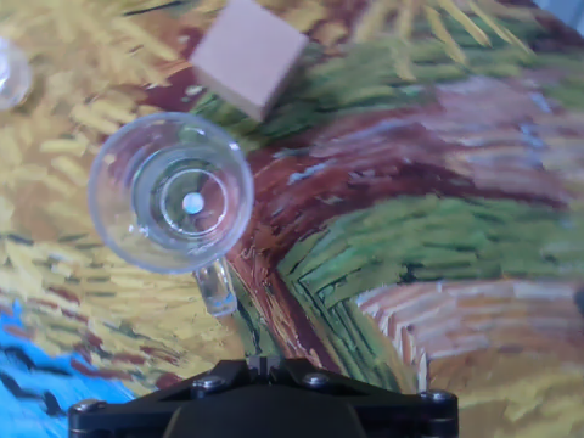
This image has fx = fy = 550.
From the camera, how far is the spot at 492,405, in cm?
Approximately 44.0 cm.
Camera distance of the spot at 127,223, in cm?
The spot at 127,223 sits about 34.2 cm away.
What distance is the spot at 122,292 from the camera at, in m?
Approximately 0.426 m.
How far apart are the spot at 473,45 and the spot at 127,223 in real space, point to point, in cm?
Around 30.4 cm.
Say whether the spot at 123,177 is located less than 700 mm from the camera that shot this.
Yep
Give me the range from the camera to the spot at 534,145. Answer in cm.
That's 44.6 cm.
